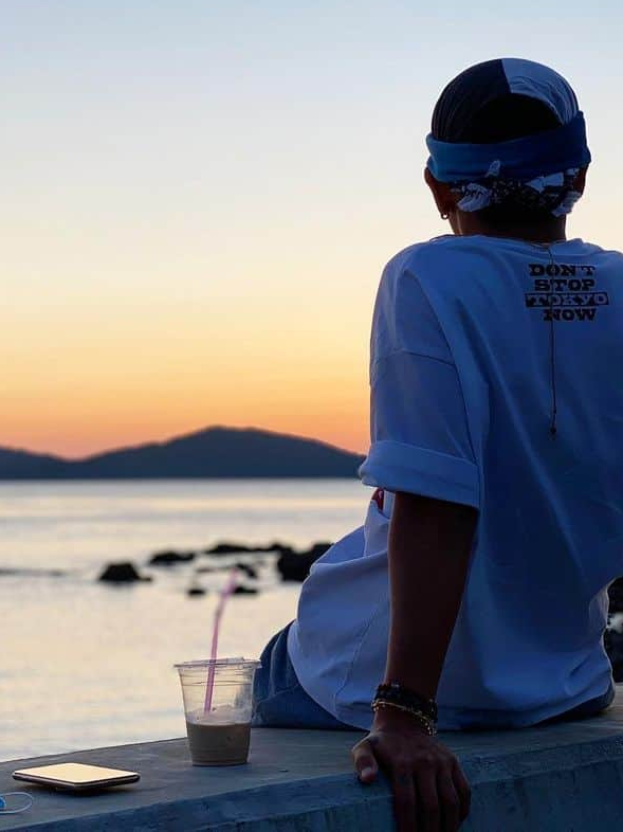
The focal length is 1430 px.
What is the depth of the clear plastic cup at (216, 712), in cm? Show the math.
Edge pixels: (218, 658), (217, 766)
True size across the view ≈ 17.3 cm
Size in pixels = √((218 − 217)² + (766 − 658)²) = 108 px
Distance from the camera = focal length × true size ÷ size in pixels = 1430 × 17.3 ÷ 108 = 229.1 cm
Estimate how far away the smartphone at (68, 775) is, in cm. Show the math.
Edge pixels: (12, 776), (140, 776)
True size across the view ≈ 18.9 cm
Size in pixels = 140 − 12 = 128 px
Distance from the camera = focal length × true size ÷ size in pixels = 1430 × 18.9 ÷ 128 = 211.1 cm
